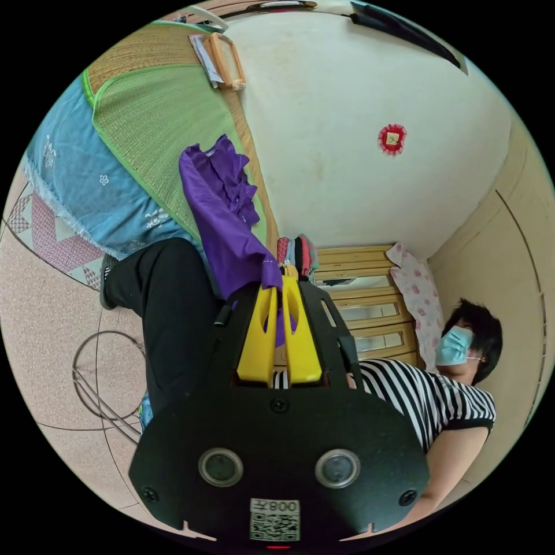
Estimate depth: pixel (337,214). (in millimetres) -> 1745
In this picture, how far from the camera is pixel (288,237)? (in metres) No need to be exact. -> 2.16
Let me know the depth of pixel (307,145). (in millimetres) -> 1025
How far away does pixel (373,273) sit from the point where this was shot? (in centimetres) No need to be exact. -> 207
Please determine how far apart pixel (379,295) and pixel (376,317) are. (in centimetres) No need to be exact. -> 31
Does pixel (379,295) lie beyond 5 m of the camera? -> Nope
